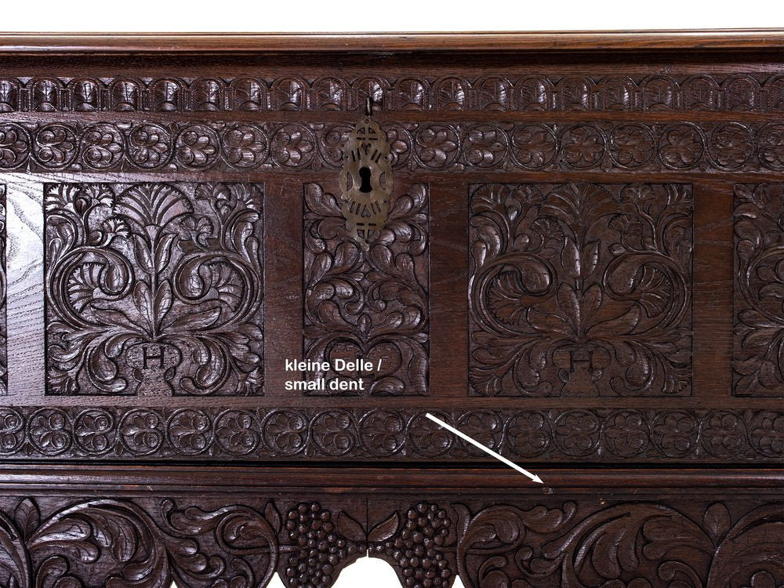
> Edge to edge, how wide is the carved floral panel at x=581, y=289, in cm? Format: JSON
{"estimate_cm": 27.0}
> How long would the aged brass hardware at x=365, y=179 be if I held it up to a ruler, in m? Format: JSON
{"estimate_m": 0.185}
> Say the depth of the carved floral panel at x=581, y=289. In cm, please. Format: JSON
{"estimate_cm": 91.1}
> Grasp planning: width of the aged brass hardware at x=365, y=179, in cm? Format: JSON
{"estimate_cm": 6.5}
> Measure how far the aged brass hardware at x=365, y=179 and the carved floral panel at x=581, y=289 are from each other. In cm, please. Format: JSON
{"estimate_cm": 29.5}
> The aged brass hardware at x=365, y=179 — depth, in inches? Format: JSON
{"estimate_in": 35.9}
